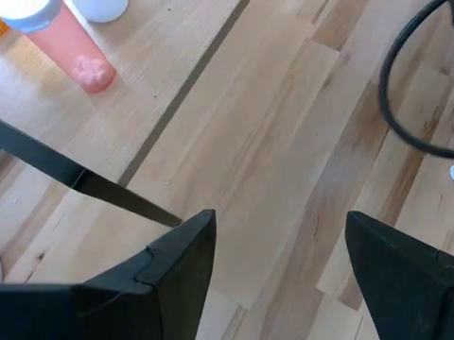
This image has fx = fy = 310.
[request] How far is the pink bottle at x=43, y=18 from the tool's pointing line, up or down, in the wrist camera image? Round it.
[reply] You need 7 cm up.
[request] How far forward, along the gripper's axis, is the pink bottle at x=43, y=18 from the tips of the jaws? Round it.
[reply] 5 cm ahead.
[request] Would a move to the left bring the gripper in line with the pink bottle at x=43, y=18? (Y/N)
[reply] Y
